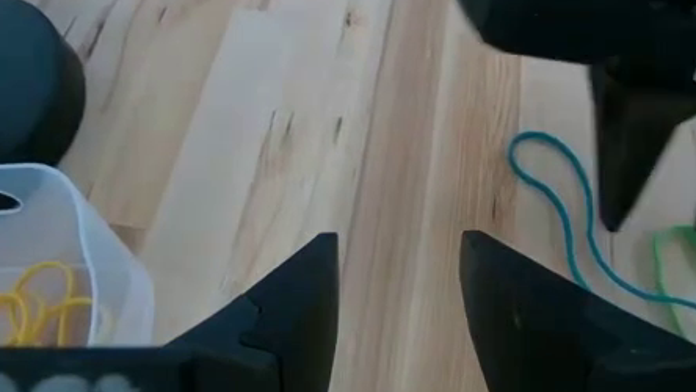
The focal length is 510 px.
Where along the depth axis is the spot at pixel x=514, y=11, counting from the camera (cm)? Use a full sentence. From the viewpoint of this photo, the spot at pixel x=514, y=11 is 12.3 centimetres away.
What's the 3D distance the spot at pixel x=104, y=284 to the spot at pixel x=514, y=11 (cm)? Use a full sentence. The estimated distance from the spot at pixel x=514, y=11 to the spot at pixel x=104, y=284 is 17.3 centimetres.
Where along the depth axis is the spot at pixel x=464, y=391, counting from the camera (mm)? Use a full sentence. The spot at pixel x=464, y=391 has a depth from the camera of 213 millimetres.
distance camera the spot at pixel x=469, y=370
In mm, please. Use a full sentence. Measured from the camera, the spot at pixel x=469, y=370 is 216 millimetres away.
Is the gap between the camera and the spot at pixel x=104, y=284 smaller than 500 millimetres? yes
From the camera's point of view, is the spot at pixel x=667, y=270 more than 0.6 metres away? no
